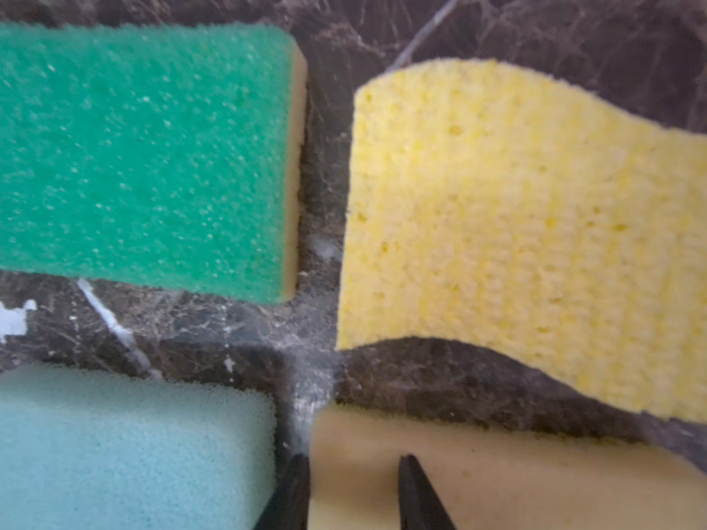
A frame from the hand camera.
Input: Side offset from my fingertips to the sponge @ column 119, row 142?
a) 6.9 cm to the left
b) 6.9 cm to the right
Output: a
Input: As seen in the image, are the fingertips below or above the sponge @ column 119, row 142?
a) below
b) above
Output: a
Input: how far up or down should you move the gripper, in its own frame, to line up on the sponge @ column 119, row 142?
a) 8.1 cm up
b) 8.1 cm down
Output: a
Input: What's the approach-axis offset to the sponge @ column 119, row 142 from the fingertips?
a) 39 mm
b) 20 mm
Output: a
